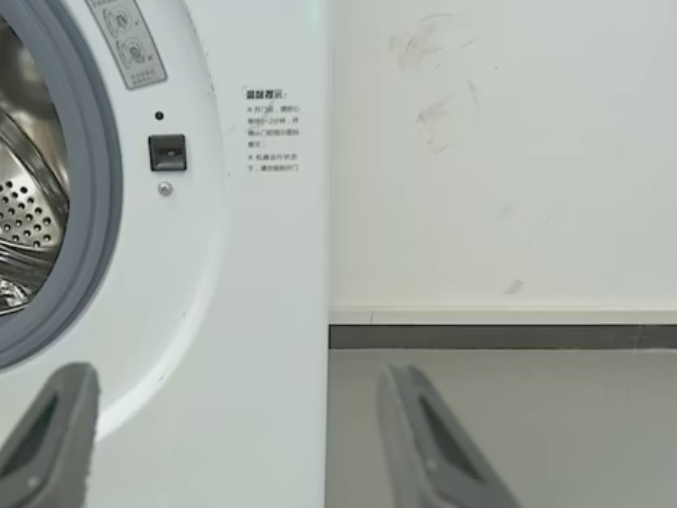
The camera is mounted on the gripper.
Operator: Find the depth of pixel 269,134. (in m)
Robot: 0.413 m.
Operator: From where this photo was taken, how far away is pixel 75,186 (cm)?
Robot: 43.8 cm.
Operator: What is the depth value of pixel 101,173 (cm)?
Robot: 43.7 cm.
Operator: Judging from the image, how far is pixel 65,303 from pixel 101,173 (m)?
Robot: 0.099 m.
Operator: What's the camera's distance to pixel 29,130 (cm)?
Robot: 78.6 cm.
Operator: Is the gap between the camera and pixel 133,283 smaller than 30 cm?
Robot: No.
